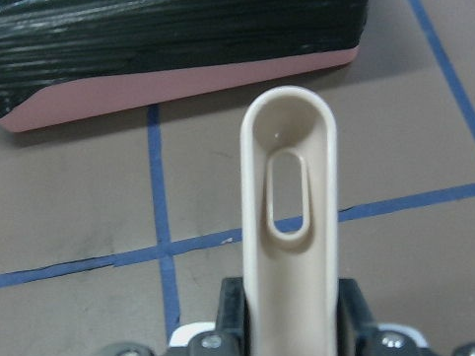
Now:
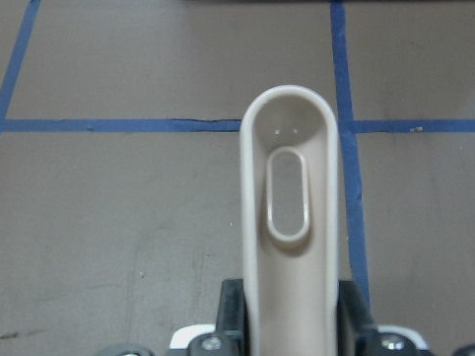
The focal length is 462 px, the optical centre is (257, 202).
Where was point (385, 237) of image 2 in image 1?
out of view
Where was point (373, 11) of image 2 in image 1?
[186, 127]
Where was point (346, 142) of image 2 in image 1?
[165, 266]
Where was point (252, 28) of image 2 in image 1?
[78, 166]
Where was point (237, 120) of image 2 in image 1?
[66, 263]
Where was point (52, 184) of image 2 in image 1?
out of view
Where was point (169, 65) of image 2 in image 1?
[4, 219]
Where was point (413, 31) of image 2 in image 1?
[222, 141]
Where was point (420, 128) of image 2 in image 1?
[230, 239]
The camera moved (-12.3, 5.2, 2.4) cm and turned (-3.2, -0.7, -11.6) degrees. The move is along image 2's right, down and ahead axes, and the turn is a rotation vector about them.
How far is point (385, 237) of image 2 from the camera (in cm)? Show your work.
Same point in image 1: out of view, so can't triangulate
Depth by eye ≈ 27.0 cm
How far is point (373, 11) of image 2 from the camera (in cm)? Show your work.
Same point in image 1: (186, 127)
Lens distortion: small
Without the rotation = (186, 127) rotated by (3.2, 0.7, 11.6) degrees = (210, 88)
Shift in x = 210 - 373 = -163 px
Pixels from centre = 210 - 257 = -47 px
Depth = (focal length · move right - pixels from centre · move ahead) / shift = (462 · (-12.3) - (-47) · 2.4) / (-163) = (-5682.6 - (-112.8)) / (-163) = -5569.8 / (-163) = 34.2 cm
